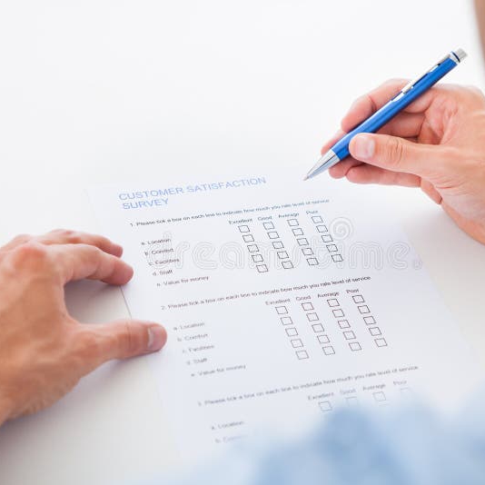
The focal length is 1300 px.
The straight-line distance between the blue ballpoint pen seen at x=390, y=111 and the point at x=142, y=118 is 18.2 cm.
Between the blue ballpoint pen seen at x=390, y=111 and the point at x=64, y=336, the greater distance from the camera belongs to the blue ballpoint pen seen at x=390, y=111.
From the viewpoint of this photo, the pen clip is 89.7 cm away.
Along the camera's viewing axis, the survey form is 80.2 cm out.
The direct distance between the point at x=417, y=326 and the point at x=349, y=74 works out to 27.2 cm.
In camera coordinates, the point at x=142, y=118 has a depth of 93.7 cm.
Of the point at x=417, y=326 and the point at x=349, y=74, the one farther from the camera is the point at x=349, y=74.
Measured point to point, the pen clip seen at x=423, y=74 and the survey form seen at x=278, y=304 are 20.7 cm apart.
